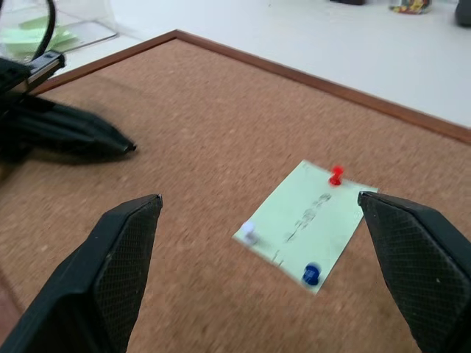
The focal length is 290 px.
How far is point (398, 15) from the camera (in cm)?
43.3
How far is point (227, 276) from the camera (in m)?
0.14
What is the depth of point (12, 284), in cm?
14.1
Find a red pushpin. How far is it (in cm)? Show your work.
Pixel: (335, 174)
Edge pixels: (334, 185), (337, 165)
Apparent size = √((337 − 334)² + (185 − 165)²) = 20 px
Physical size ≈ 1.3 cm
Depth = focal length × physical size / apparent size = 290 × 1.3 / 20 = 18.9 cm
